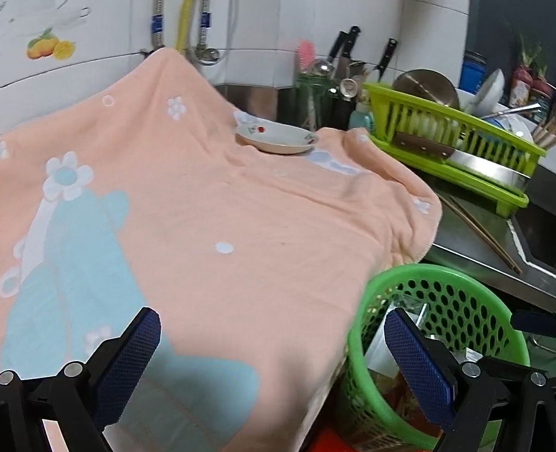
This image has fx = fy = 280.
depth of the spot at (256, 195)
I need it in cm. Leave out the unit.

39.5

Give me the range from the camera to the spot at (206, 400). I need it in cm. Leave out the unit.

16.6

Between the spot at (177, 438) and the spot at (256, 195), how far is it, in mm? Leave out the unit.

319

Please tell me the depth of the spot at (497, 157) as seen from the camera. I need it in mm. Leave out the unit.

410

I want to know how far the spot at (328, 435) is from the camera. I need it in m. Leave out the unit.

0.361

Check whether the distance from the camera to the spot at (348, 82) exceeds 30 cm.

Yes

